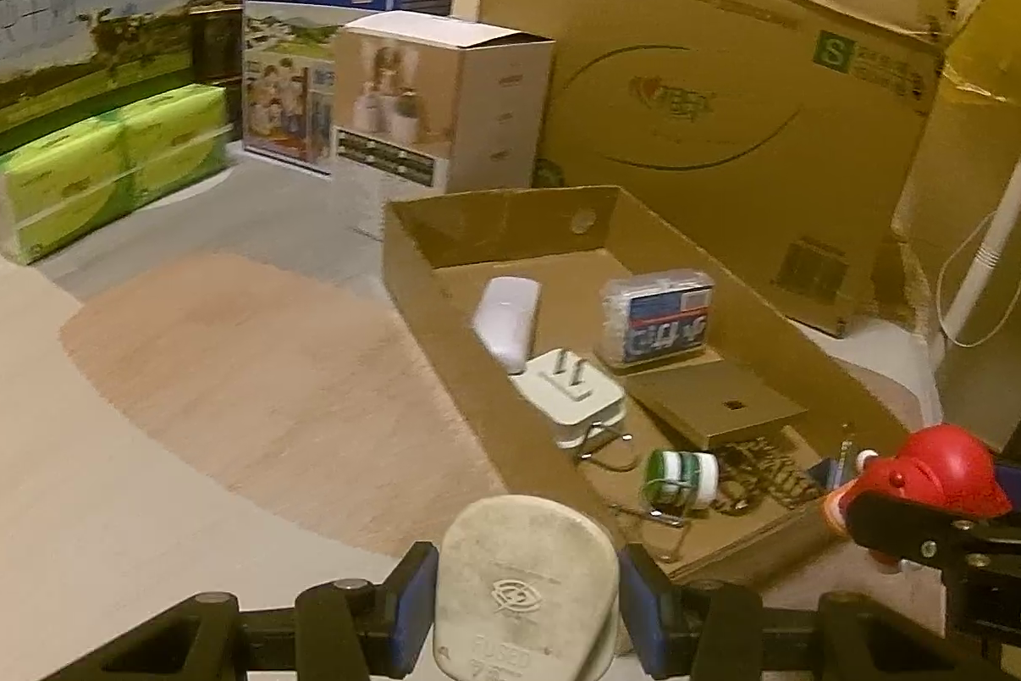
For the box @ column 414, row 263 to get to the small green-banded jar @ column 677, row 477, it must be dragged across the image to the right.
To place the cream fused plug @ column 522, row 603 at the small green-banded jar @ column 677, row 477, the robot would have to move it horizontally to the right in the image.
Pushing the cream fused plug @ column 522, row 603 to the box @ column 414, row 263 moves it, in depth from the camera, farther
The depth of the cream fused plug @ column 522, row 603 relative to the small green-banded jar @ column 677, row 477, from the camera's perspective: closer.
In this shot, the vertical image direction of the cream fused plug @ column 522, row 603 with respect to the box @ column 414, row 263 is down.
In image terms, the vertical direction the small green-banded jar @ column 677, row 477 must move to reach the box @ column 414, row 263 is up.
